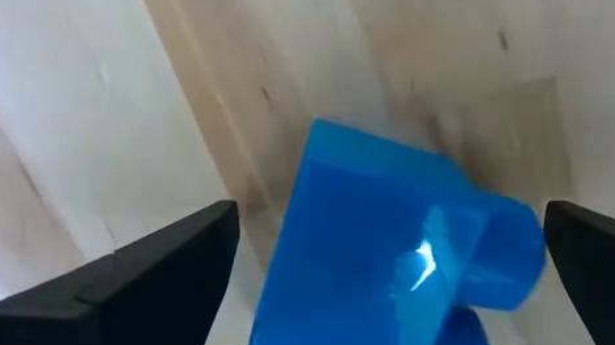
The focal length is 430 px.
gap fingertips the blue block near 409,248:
0.9 inches
